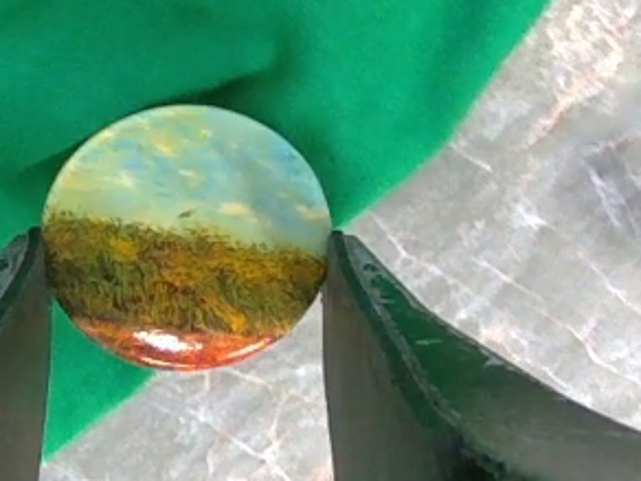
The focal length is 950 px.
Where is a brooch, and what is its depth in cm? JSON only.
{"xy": [187, 238], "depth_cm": 13.9}
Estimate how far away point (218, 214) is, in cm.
13.9
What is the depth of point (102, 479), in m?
0.183
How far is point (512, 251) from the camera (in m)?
0.163
